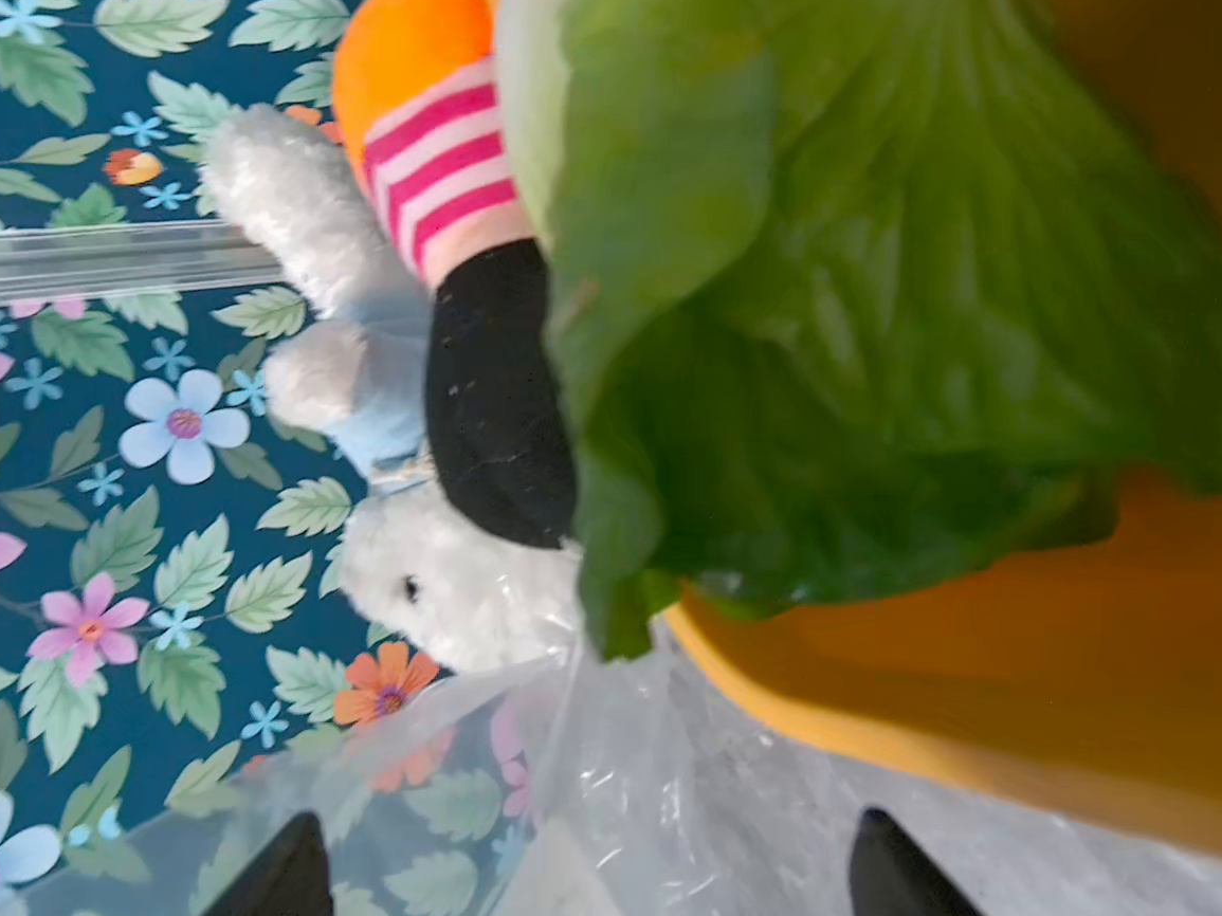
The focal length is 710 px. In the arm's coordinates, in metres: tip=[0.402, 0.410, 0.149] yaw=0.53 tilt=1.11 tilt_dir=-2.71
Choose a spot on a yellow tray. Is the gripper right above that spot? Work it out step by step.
Yellow tray: pixel (1055, 699)
Where the gripper would land: (884, 708)
Error right in the image ≈ 0.018 m
Error up in the image ≈ 0.010 m
Image right, in the arm's axes = (cos(yaw), sin(yaw)) = (cos(0.53), sin(0.53)) = (0.863, 0.506)
Image up, in the arm's axes = (-sin(yaw), cos(yaw)) = (-0.506, 0.863)
Move = error right × image right + error up × image up = 0.018 × (0.863, 0.506) + 0.010 × (-0.506, 0.863) = (0.010, 0.018) m
Goal = tip + move = (0.402, 0.410) + (0.010, 0.018) = (0.412, 0.428) m
Length of the move = √(0.010² + 0.018²) = 0.021 m
Lined up (within 0.02 m)? 0.021 ≥ 0.02, so no
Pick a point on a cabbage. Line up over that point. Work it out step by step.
Cabbage: pixel (899, 307)
Where the gripper would land: (884, 708)
Error right in the image ≈ 0.006 m
Error up in the image ≈ 0.065 m
Image right, in the arm's axes = (cos(yaw), sin(yaw)) = (cos(0.53), sin(0.53)) = (0.863, 0.506)
Image up, in the arm's axes = (-sin(yaw), cos(yaw)) = (-0.506, 0.863)
Move = error right × image right + error up × image up = 0.006 × (0.863, 0.506) + 0.065 × (-0.506, 0.863) = (-0.028, 0.059) m
Goal = tip + move = (0.402, 0.410) + (-0.028, 0.059) = (0.374, 0.469) m
Length of the move = √((-0.028)² + 0.059²) = 0.065 m
Lined up before the move (within 0.02 m)? 0.065 ≥ 0.02, so no
